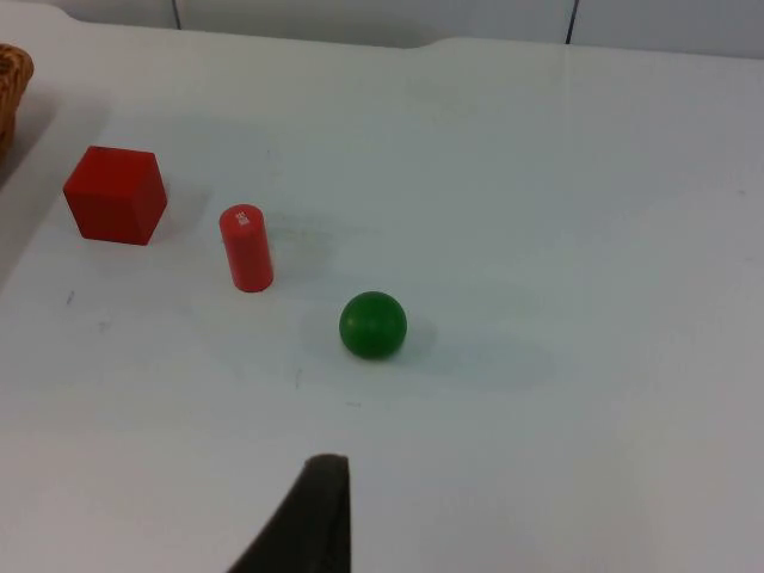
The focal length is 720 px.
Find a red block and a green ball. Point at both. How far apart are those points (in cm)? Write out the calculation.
Red block: at (115, 196), depth: about 50.5 cm
Green ball: at (373, 321), depth: about 45.2 cm
Offset across the image: about 19.8 cm
Depth offset = 50.5 - 45.2 = 5.3 cm
Straight-line distance = sqrt(offset across the image^2 + depth offset^2) = sqrt(19.8^2 + 5.3^2) = 20.5 cm
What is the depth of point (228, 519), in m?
0.403
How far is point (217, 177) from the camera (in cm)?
59.0
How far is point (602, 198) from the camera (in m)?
0.577
